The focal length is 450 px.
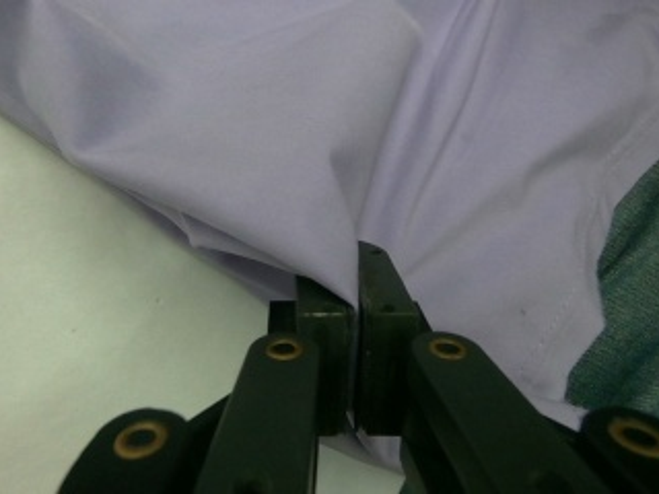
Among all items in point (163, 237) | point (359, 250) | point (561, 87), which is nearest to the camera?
point (359, 250)

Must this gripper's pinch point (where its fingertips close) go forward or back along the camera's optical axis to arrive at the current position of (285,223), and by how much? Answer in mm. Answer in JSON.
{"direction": "back", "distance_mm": 25}

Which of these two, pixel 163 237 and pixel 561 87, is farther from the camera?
pixel 561 87

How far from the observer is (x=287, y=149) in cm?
9.9

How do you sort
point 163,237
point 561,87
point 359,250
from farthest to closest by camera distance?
point 561,87 → point 163,237 → point 359,250

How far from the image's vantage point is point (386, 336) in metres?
0.077

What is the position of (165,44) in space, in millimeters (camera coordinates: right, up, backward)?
(-41, 51, -108)

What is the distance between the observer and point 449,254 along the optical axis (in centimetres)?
11.6

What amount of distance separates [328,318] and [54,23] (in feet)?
0.284

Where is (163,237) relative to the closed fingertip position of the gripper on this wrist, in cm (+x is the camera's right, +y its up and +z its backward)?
(-4.7, 1.0, -0.4)

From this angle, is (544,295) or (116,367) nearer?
(116,367)

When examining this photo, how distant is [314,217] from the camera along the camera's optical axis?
91 millimetres

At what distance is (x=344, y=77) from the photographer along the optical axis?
0.397 feet

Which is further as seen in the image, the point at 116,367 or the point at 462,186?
the point at 462,186

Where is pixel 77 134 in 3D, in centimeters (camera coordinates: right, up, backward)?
(-5.4, 2.4, -9.2)

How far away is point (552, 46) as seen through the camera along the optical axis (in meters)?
0.171

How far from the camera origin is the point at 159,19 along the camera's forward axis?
4.52 inches

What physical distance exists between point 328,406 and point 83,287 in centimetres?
7.2

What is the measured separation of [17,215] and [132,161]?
45mm

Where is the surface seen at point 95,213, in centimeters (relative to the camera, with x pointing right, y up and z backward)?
(-6.3, 0.9, -11.6)

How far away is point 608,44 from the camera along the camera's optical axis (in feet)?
0.587

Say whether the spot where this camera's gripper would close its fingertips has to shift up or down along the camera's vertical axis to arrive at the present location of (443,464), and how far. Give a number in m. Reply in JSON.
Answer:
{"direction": "down", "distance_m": 0.023}

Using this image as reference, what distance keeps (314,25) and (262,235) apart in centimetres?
7.9

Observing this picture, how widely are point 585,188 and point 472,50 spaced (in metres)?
0.060

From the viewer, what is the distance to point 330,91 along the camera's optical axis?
4.57 inches

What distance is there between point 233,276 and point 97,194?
0.046m

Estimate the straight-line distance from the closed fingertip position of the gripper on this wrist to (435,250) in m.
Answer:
0.026
